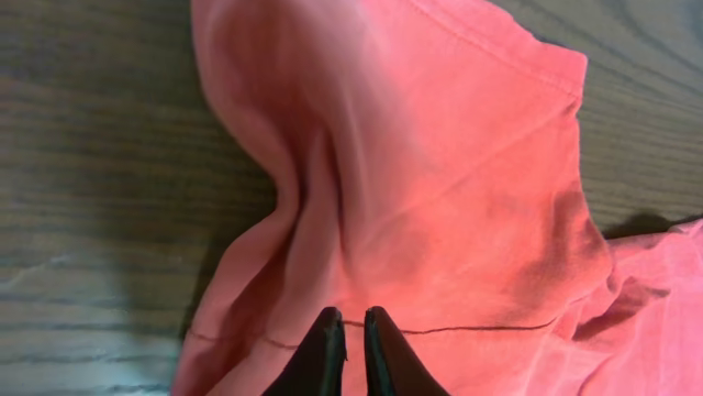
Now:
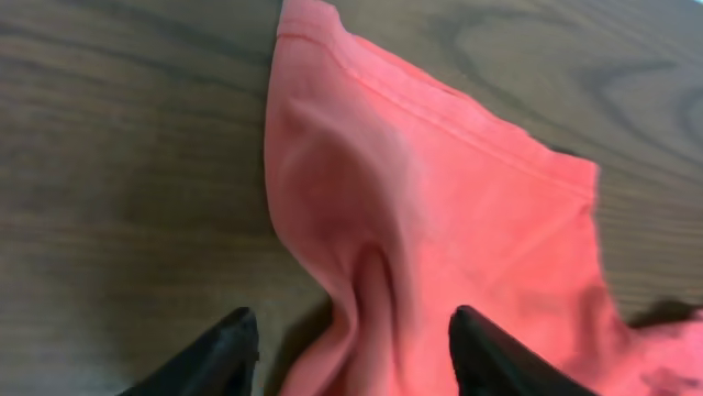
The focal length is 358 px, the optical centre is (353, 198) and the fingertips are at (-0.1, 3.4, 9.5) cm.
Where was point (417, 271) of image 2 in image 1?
[371, 155]
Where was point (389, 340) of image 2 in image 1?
[335, 224]
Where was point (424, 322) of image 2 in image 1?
[376, 210]
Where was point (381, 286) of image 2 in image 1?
[324, 164]
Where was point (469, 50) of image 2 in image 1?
out of view
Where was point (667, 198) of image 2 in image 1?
[662, 107]
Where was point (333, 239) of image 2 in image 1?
[269, 108]
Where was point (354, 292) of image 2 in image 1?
[295, 169]
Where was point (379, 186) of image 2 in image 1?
[322, 45]
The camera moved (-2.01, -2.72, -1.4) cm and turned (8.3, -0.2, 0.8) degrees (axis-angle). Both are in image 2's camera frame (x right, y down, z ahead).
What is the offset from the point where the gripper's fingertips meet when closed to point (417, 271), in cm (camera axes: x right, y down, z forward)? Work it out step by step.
Same point in image 1: (371, 155)
Lens distortion: small
Corrected for the turn = (371, 155) rotated by (-8.3, 0.2, -0.8) degrees = (372, 207)
Parallax in y = 207 - 271 = -64 px
Pixels from centre = 207 - 198 = 9 px
Depth = (focal length * move down - pixels from centre * move ahead) / parallax = (358 * (-2.72) - 9 * (-1.4)) / (-64) = (-973.76 - (-12.6)) / (-64) = -961.16 / (-64) = 15.0 cm
Right of the camera = (x - centre x) * depth / focal length = (417 - 353) * 15.0 / 358 = 2.7 cm
Down from the camera = (y - centre y) * depth / focal length = (271 - 198) * 15.0 / 358 = 3.1 cm
Offset = (right, down, depth) - fingertips = (2.7, 3.1, 15.0) - (-0.1, 3.4, 9.5) = (2.8, -0.3, 5.5) cm
If I closed now, would that point be between the fingertips? no
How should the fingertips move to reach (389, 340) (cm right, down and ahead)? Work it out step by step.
Same point in image 1: (335, 224)
Lens distortion: small
Corrected for the turn = (335, 224) rotated by (-8.3, 0.2, -0.8) degrees = (337, 277)
Parallax in y = 277 - 340 = -63 px
Pixels from centre = 277 - 198 = 79 px
Depth = (focal length * move down - pixels from centre * move ahead) / parallax = (358 * (-2.72) - 79 * (-1.4)) / (-63) = (-973.76 - (-110.6)) / (-63) = -863.16 / (-63) = 13.7 cm
Right of the camera = (x - centre x) * depth / focal length = (389 - 353) * 13.7 / 358 = 1.4 cm
Down from the camera = (y - centre y) * depth / focal length = (340 - 198) * 13.7 / 358 = 5.4 cm
Offset = (right, down, depth) - fingertips = (1.4, 5.4, 13.7) - (-0.1, 3.4, 9.5) = (1.5, 2.0, 4.2) cm
If I closed now, would that point be between the fingertips? no
